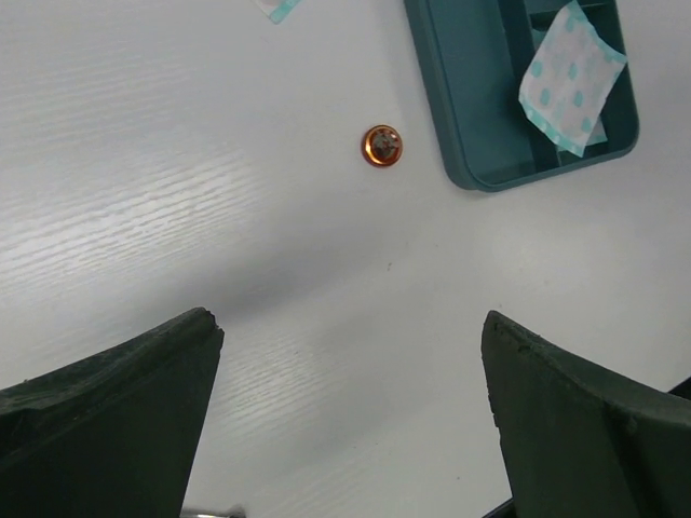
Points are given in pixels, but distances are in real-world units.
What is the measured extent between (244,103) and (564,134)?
21.1 centimetres

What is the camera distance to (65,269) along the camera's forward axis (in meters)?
0.246

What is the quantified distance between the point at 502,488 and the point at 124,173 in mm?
324

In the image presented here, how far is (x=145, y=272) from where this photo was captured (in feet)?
0.847

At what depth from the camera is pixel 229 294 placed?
0.272 metres

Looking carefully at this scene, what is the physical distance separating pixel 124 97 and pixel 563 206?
301 millimetres

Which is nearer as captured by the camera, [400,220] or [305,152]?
[305,152]

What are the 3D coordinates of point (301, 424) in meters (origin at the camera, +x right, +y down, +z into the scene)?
(-0.026, 0.101, 0.286)

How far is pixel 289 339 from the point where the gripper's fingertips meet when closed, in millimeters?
141

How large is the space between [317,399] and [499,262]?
0.516 feet

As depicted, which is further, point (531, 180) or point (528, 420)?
point (531, 180)

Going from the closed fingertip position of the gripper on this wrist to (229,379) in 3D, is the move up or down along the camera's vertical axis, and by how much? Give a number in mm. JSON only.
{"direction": "down", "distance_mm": 51}

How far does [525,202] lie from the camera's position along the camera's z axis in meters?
0.336

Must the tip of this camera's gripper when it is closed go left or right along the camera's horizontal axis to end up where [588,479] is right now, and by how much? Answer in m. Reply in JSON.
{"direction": "right", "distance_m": 0.039}

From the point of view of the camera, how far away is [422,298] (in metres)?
0.310

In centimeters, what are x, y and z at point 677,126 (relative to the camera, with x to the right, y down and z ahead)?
(28.1, -11.2, 38.4)

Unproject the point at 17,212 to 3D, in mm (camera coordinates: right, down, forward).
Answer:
(-165, -24, 240)

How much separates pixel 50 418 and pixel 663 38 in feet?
1.578

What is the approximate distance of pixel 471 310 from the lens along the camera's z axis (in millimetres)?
322

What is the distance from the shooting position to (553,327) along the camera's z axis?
13.58 inches

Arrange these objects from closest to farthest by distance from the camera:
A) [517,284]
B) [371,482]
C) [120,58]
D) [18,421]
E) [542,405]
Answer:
[18,421]
[542,405]
[120,58]
[371,482]
[517,284]

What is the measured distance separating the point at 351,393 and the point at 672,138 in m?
0.340

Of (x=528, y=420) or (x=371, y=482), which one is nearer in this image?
(x=528, y=420)

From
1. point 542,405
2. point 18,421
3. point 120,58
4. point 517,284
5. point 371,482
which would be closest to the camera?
point 18,421

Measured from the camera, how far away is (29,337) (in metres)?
0.241

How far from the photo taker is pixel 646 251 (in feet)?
1.226

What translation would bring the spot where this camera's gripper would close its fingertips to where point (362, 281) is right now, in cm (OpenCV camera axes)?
(1.0, -0.4, 14.8)
